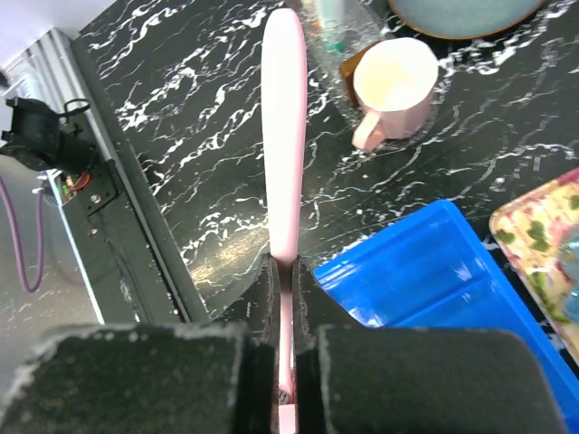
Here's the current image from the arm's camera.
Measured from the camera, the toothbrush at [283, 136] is 12 centimetres away.
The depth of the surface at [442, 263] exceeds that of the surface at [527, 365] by 39 centimetres.
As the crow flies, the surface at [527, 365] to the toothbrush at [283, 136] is 10 centimetres.
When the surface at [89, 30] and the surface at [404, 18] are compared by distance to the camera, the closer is the surface at [404, 18].
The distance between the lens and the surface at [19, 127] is 47 centimetres.
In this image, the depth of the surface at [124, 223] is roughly 57 centimetres.
